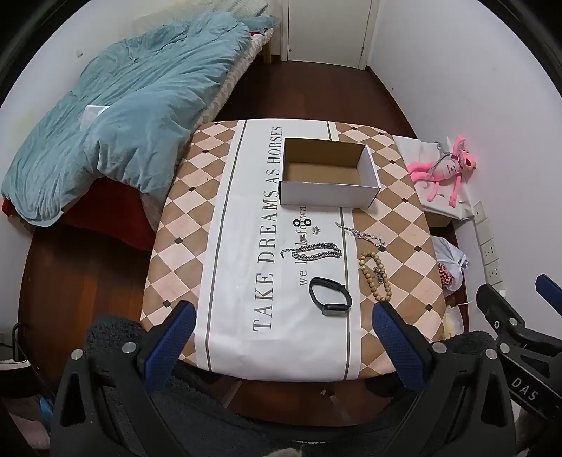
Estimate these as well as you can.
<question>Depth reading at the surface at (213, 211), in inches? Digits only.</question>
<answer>15.8</answer>
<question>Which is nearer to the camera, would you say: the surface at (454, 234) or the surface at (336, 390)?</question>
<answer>surface at (336, 390)</answer>
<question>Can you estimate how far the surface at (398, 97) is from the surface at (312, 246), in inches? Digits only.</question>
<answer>64.4</answer>
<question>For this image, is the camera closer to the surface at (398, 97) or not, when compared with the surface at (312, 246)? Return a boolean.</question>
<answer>false</answer>
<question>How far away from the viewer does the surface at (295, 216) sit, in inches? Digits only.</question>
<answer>15.7</answer>
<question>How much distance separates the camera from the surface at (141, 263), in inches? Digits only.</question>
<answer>31.9</answer>
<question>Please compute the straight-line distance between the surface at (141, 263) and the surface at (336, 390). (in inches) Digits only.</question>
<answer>37.3</answer>
